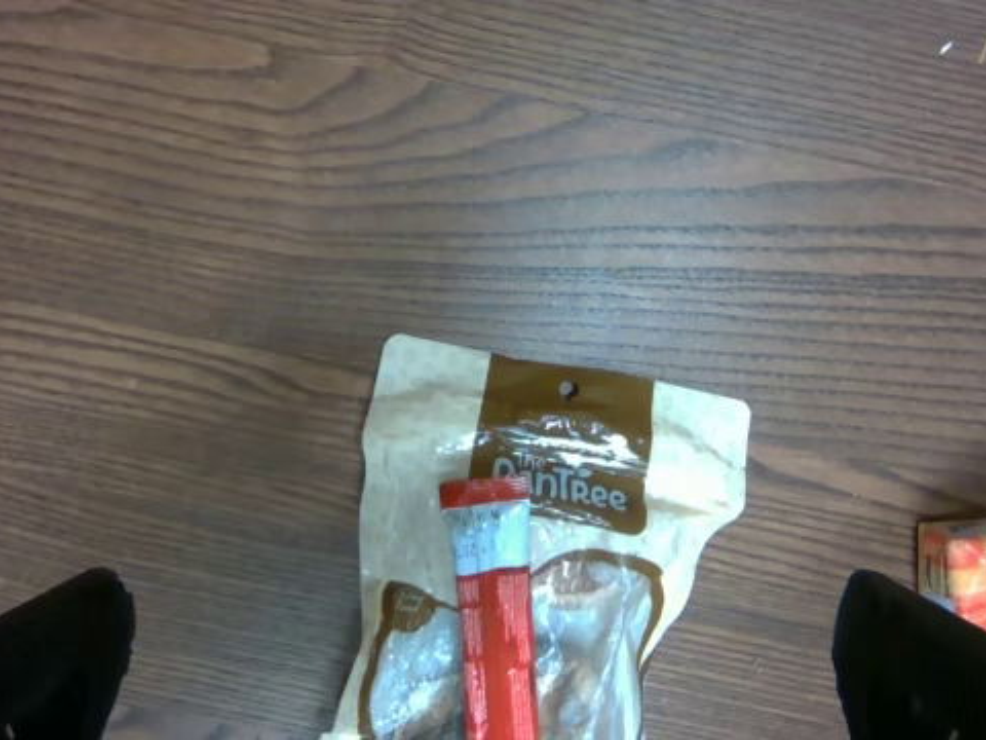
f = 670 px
Q1. How long is a straight line from the fingertips to the snack bag at (621, 442), in centimeters? Leave out the unit.
A1. 18.0

